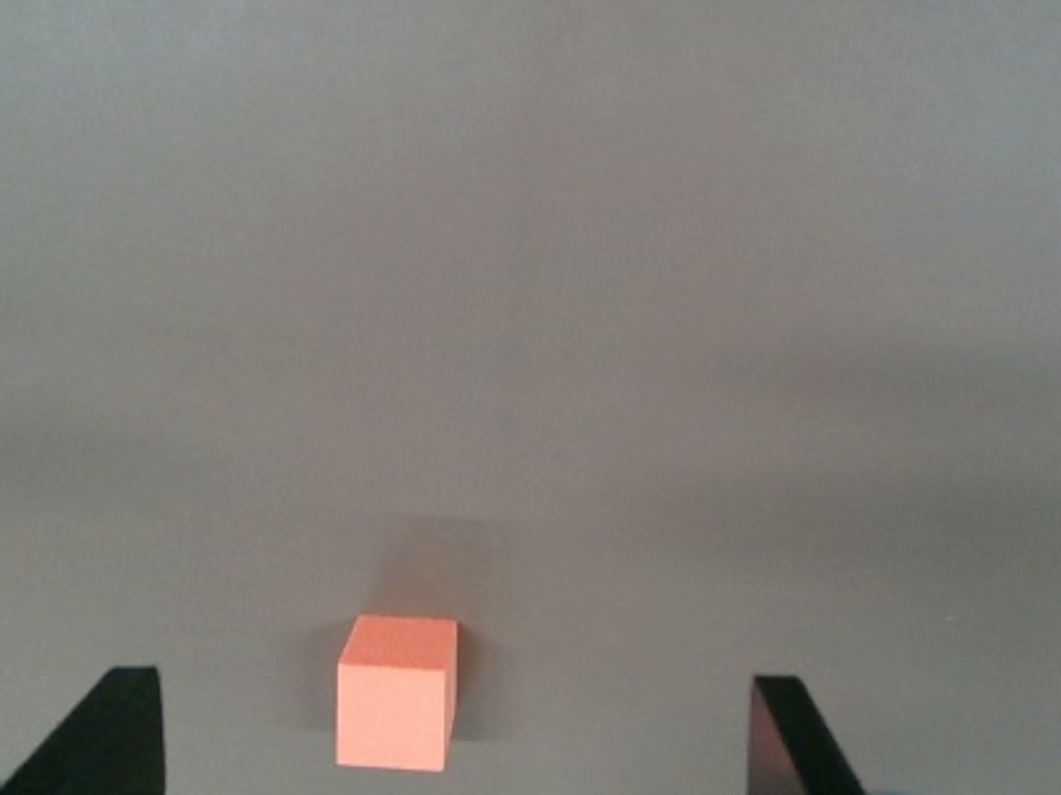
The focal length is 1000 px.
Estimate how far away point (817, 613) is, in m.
0.59
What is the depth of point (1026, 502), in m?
0.57
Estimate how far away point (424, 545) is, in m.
0.59
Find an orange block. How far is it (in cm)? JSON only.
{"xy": [396, 680], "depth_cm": 54.7}
